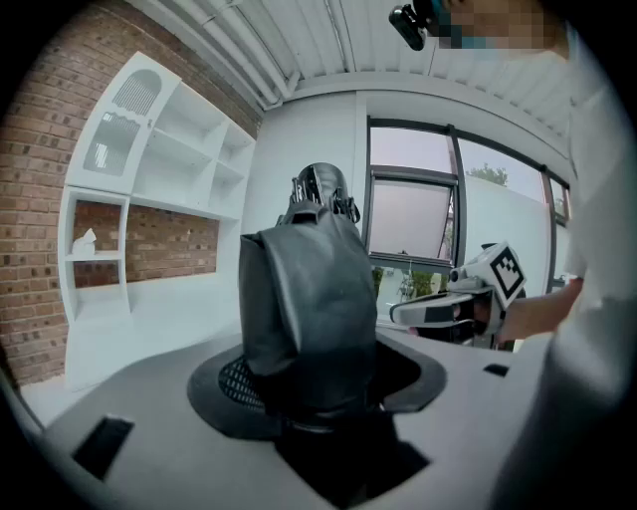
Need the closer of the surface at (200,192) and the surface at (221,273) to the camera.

surface at (200,192)

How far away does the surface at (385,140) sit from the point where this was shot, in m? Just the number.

1.288

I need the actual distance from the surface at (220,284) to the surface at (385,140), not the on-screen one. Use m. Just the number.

2.083

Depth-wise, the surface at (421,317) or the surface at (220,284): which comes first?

surface at (421,317)

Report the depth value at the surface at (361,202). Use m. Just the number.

1.085

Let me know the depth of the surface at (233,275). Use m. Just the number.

1.031

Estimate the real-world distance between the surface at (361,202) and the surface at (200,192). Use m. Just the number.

1.099

